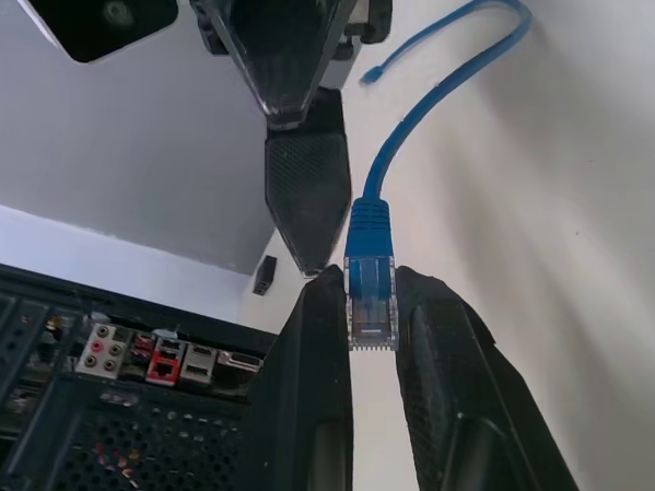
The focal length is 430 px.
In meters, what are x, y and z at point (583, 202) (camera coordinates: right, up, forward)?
(0.092, 0.015, 0.152)

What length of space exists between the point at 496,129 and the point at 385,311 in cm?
16.5

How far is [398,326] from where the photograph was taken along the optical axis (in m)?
0.086

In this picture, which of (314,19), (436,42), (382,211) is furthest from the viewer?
(436,42)

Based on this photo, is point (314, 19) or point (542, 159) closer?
point (314, 19)

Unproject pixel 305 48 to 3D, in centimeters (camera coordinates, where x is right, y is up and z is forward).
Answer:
(-0.5, 4.2, 9.2)

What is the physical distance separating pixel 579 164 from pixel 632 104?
26 mm

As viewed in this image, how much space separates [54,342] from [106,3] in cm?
22.4

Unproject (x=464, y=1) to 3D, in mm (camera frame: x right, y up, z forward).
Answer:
(94, 168, 291)

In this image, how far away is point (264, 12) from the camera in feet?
0.314

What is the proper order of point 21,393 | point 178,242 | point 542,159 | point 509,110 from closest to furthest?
point 542,159 < point 509,110 < point 21,393 < point 178,242

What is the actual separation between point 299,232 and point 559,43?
15.9 centimetres

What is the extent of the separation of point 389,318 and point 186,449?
0.237 meters

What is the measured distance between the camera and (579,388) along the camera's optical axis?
0.131 meters

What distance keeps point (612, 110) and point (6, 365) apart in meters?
0.342

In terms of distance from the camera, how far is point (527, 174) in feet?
0.607

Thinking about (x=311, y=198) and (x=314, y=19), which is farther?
(x=311, y=198)

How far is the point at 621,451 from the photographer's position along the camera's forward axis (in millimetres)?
115

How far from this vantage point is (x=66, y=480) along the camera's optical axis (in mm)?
236

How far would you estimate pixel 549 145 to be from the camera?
0.583 ft

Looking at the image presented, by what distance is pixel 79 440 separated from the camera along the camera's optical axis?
25.0 cm

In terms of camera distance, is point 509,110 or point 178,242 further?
point 178,242

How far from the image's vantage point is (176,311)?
1.054 ft
